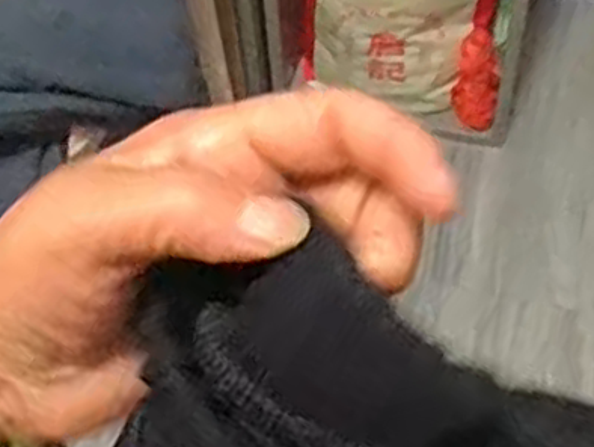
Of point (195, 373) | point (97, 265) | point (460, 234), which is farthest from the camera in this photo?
point (460, 234)

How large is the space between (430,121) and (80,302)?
1.224 meters

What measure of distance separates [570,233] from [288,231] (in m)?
1.169

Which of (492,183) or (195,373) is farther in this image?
(492,183)

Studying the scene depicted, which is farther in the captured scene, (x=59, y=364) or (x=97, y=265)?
(x=59, y=364)

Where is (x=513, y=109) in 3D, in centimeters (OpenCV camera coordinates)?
(32.5, -17.1, 145.1)

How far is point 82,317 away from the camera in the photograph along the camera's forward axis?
238mm

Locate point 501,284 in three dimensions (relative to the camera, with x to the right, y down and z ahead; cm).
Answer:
(26.4, 7.9, 125.4)

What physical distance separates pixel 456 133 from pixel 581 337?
0.369 meters

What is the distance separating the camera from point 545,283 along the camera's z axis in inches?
49.61

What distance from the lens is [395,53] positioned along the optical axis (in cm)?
133.1

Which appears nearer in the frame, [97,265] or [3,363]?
[97,265]

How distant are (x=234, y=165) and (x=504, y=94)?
1.207m

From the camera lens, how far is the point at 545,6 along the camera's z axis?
1.584 meters

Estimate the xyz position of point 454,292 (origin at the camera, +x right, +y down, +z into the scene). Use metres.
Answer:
(0.200, 0.087, 1.240)

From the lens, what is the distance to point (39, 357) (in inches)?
9.82

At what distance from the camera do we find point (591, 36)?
1.547m

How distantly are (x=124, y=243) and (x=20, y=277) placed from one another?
29 mm

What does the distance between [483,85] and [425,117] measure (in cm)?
9.6

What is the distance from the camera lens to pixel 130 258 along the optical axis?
22.4 centimetres

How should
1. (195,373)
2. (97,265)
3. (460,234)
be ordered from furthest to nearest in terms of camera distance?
(460,234) > (195,373) > (97,265)

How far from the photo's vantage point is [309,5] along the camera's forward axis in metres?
1.431

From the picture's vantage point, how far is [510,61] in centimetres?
136.7
